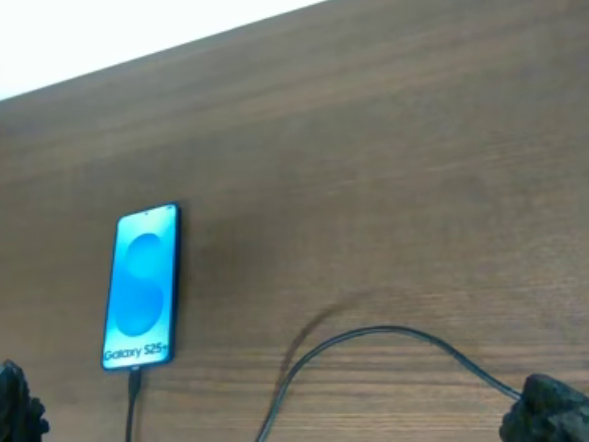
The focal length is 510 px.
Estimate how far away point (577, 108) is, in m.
0.41
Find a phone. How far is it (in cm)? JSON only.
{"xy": [148, 232], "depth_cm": 51.0}
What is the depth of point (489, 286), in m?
0.38
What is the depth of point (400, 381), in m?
0.37
